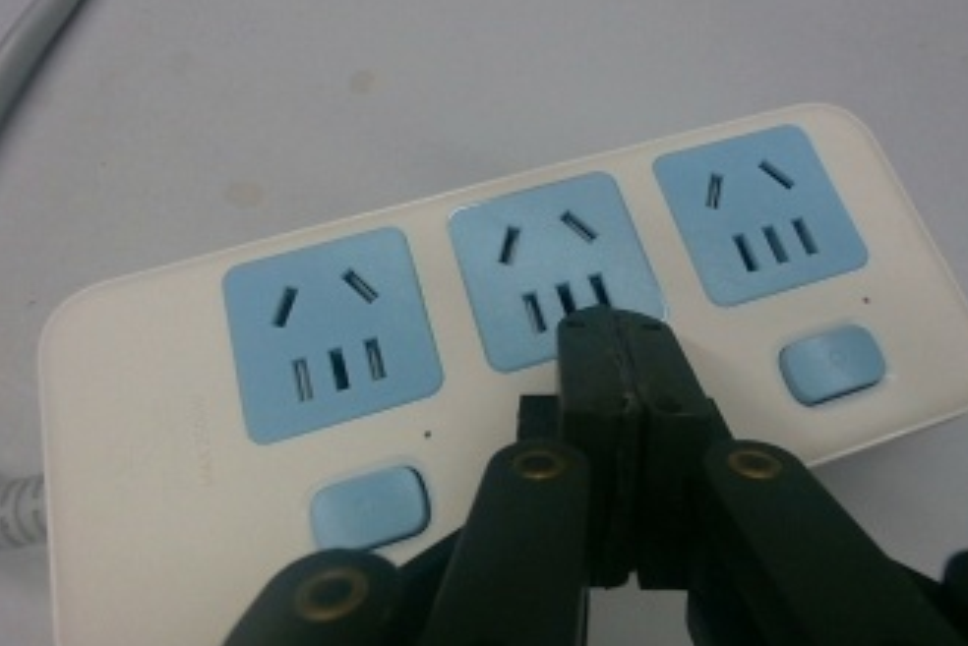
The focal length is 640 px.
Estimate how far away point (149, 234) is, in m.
0.152
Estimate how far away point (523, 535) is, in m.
0.061
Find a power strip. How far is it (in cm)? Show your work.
Pixel: (287, 379)
Endpoints: (51, 512), (920, 218)
Size in pixels = √((920 − 51)² + (512 − 218)²) = 917 px
Actual size ≈ 16.5 cm
Distance = focal length × actual size / size in pixels = 640 × 16.5 / 917 = 11.5 cm
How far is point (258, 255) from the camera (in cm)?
11.9
